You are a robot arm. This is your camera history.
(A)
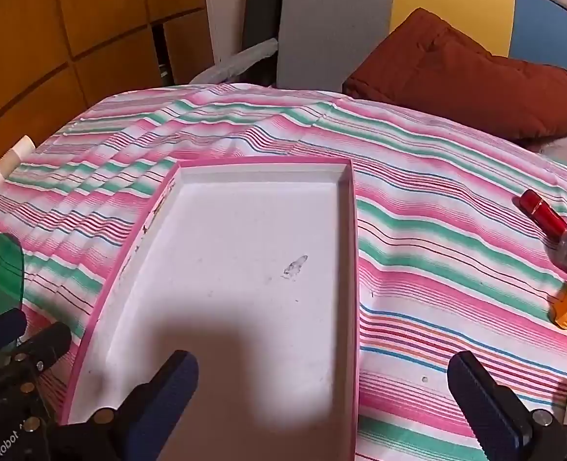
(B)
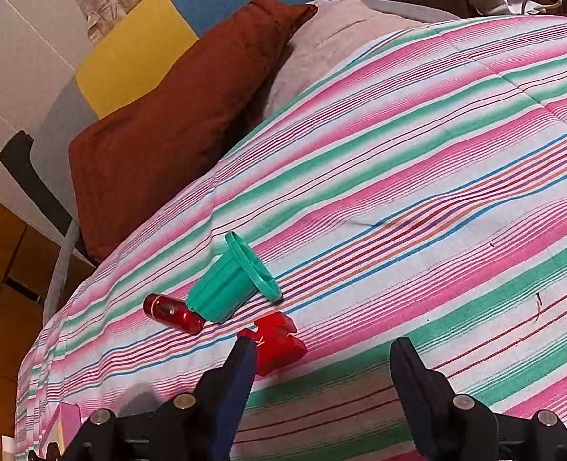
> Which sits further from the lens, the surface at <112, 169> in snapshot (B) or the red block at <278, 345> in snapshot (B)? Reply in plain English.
The farther one is the surface at <112, 169> in snapshot (B).
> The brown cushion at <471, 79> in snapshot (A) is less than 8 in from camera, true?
No.
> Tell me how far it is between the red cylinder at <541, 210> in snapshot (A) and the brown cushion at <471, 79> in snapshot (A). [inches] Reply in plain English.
My estimate is 12.2 in.
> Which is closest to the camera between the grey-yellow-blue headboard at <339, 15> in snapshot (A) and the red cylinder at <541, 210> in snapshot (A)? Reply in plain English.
Going with the red cylinder.
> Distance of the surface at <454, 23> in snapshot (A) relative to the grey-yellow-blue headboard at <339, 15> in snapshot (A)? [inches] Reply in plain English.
I get 14.0 in.
